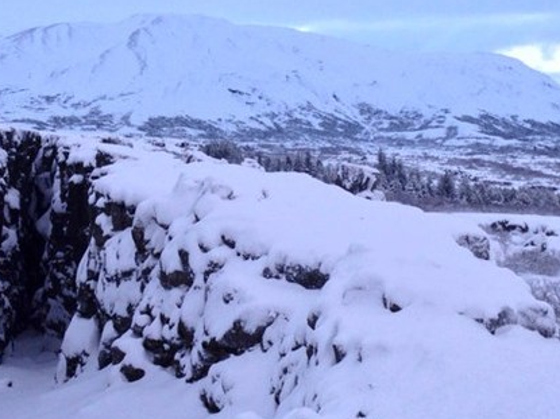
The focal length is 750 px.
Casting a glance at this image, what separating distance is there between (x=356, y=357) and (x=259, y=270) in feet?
19.5

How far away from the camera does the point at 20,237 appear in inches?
1214

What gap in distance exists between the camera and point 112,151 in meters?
31.5

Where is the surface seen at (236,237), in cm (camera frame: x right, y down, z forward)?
(-117, 76, 1990)

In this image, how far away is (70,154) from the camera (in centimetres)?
3164

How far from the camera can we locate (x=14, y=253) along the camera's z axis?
29974mm

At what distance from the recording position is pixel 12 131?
32587mm

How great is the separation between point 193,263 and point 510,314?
8828mm

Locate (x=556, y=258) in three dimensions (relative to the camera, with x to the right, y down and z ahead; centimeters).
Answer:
(1391, 246, 3839)

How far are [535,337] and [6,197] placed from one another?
22416 mm

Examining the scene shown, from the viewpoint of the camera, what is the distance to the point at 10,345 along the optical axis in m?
28.6

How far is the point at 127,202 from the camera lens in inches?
1004

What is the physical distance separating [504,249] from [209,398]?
28347mm

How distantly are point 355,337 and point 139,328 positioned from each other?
30.3 ft

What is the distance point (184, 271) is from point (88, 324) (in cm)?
572

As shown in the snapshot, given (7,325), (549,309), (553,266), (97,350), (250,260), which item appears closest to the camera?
(549,309)

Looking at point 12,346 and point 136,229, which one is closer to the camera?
point 136,229

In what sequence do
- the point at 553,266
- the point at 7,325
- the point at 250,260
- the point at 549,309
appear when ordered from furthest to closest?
the point at 553,266 → the point at 7,325 → the point at 250,260 → the point at 549,309

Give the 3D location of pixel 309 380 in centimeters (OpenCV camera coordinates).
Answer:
(52, 308, 1345)

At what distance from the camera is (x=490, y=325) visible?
14.5 metres

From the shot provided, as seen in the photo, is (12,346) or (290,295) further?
(12,346)

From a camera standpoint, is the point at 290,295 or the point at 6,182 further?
the point at 6,182

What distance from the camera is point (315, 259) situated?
1795cm
